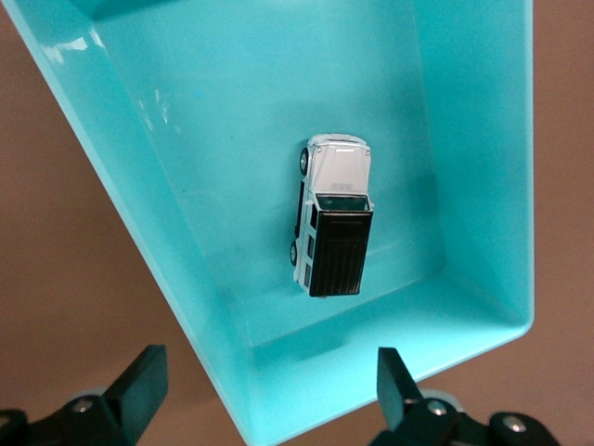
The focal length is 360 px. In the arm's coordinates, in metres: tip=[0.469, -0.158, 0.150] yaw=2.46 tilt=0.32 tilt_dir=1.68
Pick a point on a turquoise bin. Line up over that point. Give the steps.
Turquoise bin: pixel (192, 101)
Spot straight below the gripper: (243, 238)
Error right in the image ≈ -0.029 m
Error up in the image ≈ 0.110 m
Image right, in the arm's axes = (cos(yaw), sin(yaw)) = (cos(2.46), sin(2.46)) = (-0.777, 0.630)
Image up, in the arm's axes = (-sin(yaw), cos(yaw)) = (-0.630, -0.777)
Move = error right × image right + error up × image up = -0.029 × (-0.777, 0.630) + 0.110 × (-0.630, -0.777) = (-0.047, -0.104) m
Goal = tip + move = (0.469, -0.158) + (-0.047, -0.104) = (0.422, -0.262) m
Distance to move = √((-0.047)² + (-0.104)²) = 0.114 m
Lined up already (within 0.02 m)? 0.114 ≥ 0.02, so no
